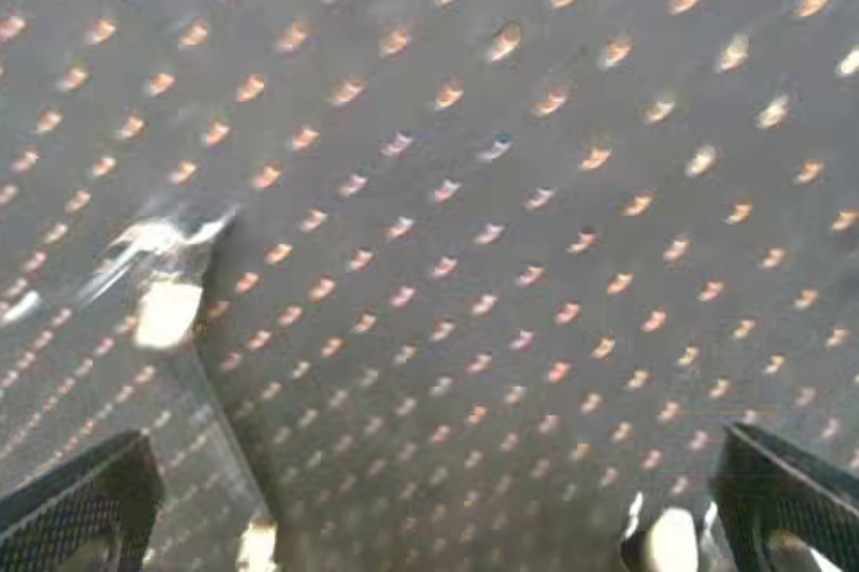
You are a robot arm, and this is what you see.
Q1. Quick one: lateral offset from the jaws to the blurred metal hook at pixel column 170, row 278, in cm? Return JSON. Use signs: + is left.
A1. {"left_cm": 8.6}

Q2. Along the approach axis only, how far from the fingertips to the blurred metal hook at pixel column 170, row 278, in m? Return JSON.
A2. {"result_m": 0.084}

